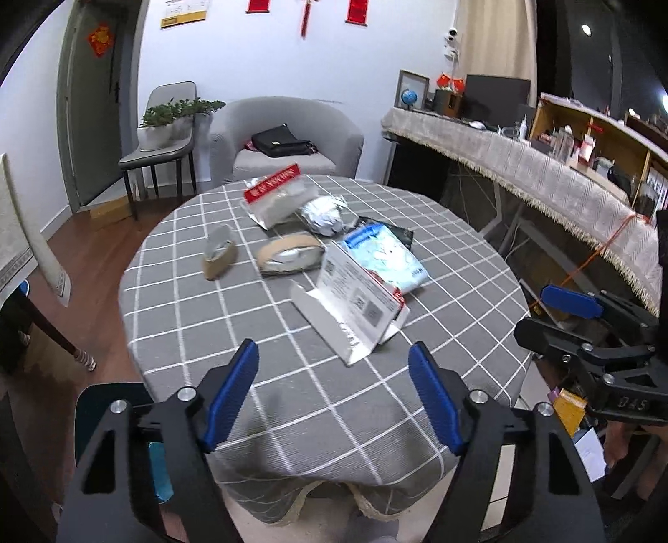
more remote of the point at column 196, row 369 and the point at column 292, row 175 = the point at column 292, row 175
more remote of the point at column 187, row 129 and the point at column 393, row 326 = the point at column 187, row 129
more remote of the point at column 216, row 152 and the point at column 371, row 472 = the point at column 216, row 152
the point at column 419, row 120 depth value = 118.1 centimetres
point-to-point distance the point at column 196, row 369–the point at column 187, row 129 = 157.9 centimetres
